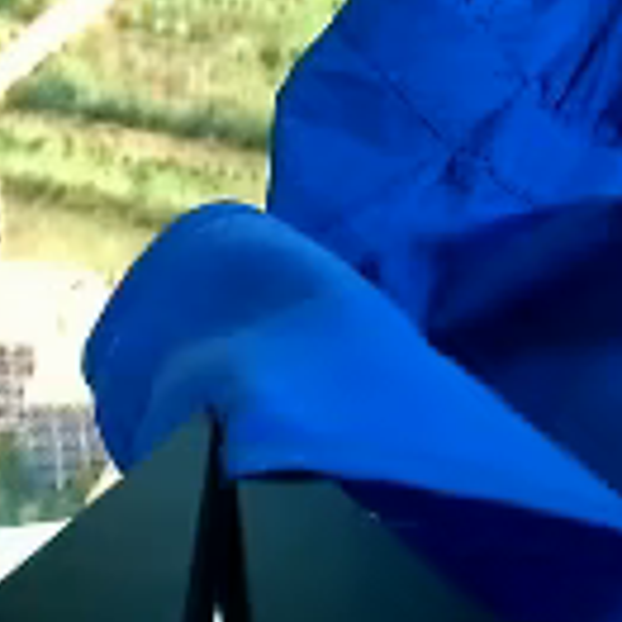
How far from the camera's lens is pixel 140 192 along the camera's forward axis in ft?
1.070

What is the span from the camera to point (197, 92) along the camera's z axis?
0.322m

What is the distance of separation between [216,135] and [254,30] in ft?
0.104

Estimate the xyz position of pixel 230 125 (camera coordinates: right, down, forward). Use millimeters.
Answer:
(-23, -54, 330)

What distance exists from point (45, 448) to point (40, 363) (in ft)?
0.093

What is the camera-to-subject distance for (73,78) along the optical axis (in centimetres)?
30.8

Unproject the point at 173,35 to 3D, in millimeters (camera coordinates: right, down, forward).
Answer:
(-38, -77, 314)

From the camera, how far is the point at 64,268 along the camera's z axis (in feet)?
1.065

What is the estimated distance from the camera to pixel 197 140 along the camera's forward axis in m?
0.327

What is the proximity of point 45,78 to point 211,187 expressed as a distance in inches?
2.31

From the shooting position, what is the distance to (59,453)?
34.4 centimetres

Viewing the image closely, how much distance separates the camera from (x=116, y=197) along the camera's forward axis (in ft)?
1.062

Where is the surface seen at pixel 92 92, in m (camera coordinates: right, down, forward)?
(-0.060, -0.061, 0.311)

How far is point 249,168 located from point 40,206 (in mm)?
63

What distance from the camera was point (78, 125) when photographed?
313 mm

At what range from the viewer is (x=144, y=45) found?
0.312 m
